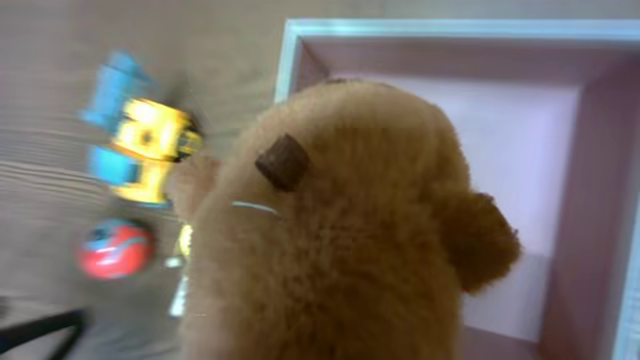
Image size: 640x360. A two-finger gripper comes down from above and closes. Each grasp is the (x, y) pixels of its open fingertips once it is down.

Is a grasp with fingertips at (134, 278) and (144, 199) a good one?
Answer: No

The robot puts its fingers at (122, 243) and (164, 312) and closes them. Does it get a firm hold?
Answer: No

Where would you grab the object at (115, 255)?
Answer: [[119, 285], [128, 207]]

